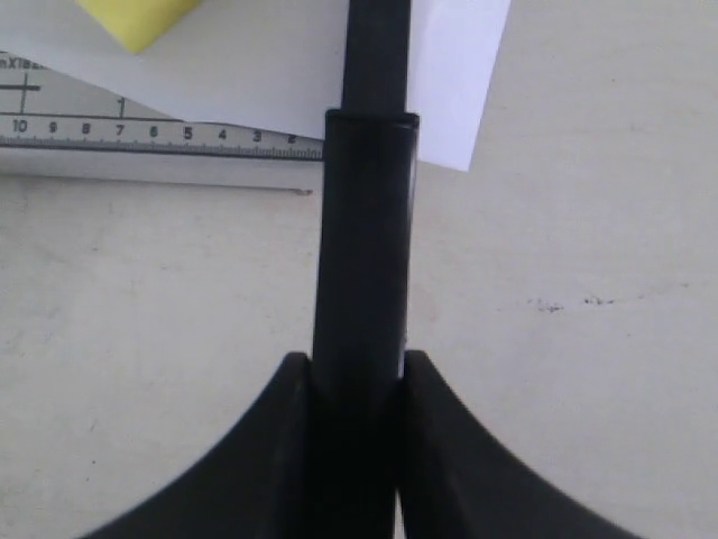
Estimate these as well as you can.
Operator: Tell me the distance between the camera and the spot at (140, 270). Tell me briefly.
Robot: It's roughly 20 centimetres from the lens.
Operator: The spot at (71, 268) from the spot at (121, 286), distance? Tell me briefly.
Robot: About 2 centimetres.
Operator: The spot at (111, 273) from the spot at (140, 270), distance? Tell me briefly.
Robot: Around 1 centimetre.
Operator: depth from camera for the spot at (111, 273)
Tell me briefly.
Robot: 20 centimetres.
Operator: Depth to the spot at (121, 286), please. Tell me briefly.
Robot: I'd say 20 centimetres.
